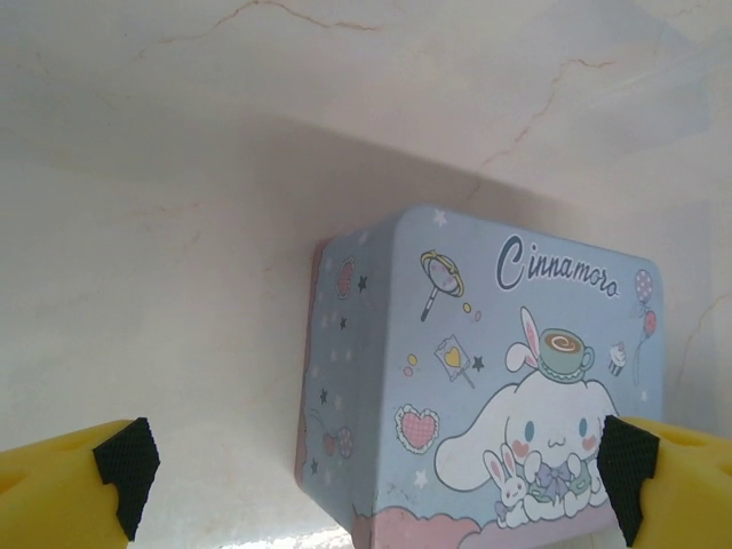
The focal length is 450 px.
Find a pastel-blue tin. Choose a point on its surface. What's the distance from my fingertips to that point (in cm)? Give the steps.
Where the fingertips would meet: at (374, 441), depth ≈ 9.4 cm
Pastel-blue tin: at (480, 332), depth ≈ 17.2 cm
Ahead = object depth - fingertip depth = 17.2 - 9.4 = 7.8 cm
Right of the fingertips ≈ 4.2 cm
Down from the fingertips ≈ -1.3 cm
Total distance = √(ahead² + right² + down²) = √(7.8² + 4.2² + (-1.3)²) = 9.0 cm
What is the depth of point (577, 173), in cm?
33.4
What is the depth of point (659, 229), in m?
0.386
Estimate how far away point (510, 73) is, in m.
0.305
